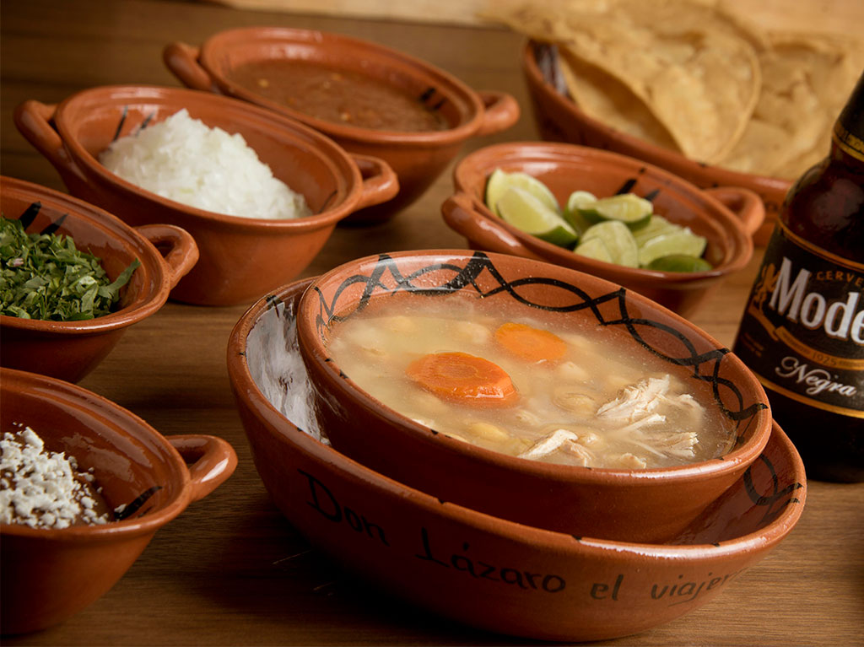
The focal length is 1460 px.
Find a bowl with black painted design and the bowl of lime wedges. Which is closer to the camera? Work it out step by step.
Bowl with black painted design: at (473, 539), depth ≈ 44.1 cm
Bowl of lime wedges: at (605, 217), depth ≈ 66.9 cm
Comparison: 44.1 < 66.9
Answer: bowl with black painted design
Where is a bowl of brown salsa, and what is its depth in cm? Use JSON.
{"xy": [350, 97], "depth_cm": 73.9}
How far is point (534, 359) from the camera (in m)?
0.525
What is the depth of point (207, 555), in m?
0.484
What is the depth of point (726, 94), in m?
0.786
